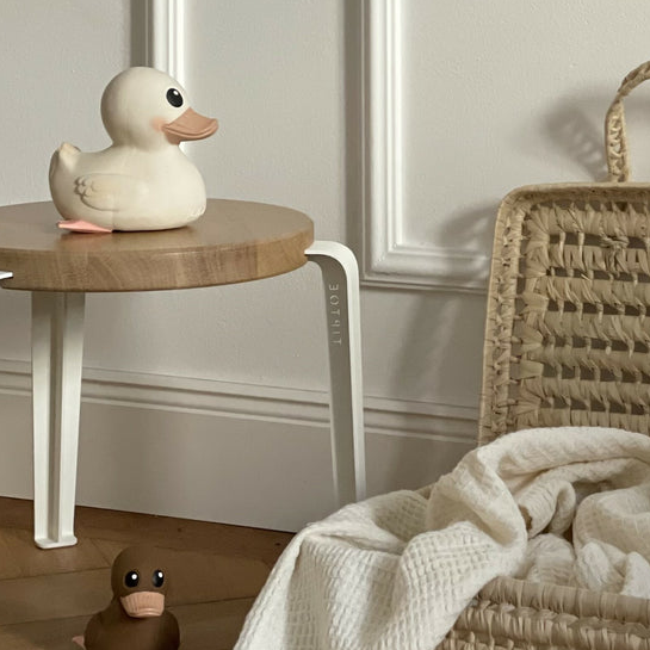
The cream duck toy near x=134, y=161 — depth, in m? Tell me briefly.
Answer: About 1.63 metres.
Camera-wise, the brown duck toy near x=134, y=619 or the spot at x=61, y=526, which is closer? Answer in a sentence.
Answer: The brown duck toy near x=134, y=619 is closer.
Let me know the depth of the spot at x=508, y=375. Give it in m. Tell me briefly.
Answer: Approximately 1.77 metres.
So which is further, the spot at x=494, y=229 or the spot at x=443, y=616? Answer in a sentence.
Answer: The spot at x=494, y=229 is more distant.
